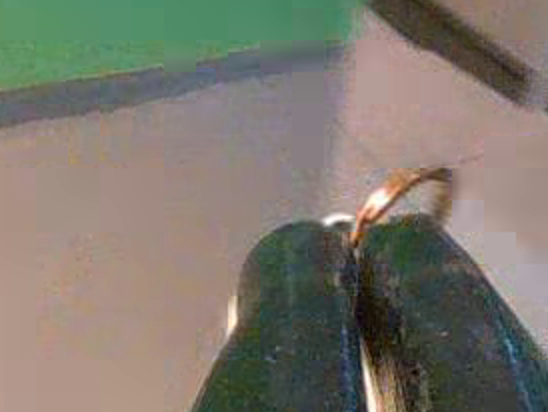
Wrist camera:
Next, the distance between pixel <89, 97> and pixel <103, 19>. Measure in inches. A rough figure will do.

About 2 in, straight-line.

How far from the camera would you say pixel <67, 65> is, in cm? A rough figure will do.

Approximately 47 cm.

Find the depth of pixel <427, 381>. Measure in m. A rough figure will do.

Around 0.07 m.

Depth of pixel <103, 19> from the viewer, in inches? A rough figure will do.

Pixel <103, 19> sits about 18 in away.

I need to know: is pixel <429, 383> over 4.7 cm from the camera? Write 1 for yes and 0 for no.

1

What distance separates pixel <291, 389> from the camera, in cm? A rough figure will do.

6 cm or so.

